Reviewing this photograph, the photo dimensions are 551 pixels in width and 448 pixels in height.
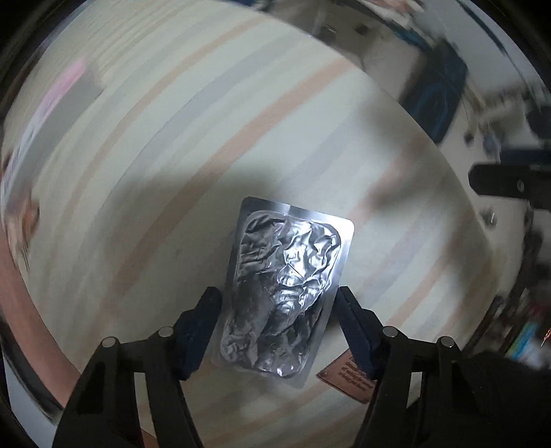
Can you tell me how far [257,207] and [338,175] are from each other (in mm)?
58

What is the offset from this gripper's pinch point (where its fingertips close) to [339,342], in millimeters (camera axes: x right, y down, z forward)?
(44, 43, 3)

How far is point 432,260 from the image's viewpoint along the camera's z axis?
0.459ft

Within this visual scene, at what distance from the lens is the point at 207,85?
125 mm

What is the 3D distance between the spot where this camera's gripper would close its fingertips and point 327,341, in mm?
53

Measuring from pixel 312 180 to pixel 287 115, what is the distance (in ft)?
0.16

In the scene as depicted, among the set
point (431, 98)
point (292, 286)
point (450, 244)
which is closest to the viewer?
point (292, 286)

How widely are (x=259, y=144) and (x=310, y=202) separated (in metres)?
0.05

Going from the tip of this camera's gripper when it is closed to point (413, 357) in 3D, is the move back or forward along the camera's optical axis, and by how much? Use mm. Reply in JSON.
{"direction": "back", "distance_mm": 72}

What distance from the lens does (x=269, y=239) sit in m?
0.12

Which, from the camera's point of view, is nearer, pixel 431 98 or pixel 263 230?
pixel 263 230

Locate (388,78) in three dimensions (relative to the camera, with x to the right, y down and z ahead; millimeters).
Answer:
(623, -886, 835)

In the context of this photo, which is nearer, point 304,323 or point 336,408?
point 304,323

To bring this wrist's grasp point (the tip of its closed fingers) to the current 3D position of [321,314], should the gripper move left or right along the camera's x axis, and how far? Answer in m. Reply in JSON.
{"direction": "right", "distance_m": 0.026}

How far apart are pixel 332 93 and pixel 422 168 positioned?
0.09 meters

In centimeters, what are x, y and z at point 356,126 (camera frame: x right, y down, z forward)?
(5.7, -7.8, 13.2)

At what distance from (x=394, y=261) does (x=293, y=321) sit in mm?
85

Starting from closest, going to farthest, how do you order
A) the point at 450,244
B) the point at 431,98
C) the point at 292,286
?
the point at 292,286 → the point at 450,244 → the point at 431,98

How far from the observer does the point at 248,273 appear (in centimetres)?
12.1

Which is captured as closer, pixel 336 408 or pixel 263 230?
pixel 263 230

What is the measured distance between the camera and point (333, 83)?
12.9 centimetres

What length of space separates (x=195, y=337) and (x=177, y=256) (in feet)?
0.23

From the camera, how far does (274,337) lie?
11.7cm

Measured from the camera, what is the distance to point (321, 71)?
12.9 cm

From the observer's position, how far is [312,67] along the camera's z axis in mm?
128

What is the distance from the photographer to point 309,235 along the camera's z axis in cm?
12.1

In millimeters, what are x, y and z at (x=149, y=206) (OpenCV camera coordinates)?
(-90, -19, 126)
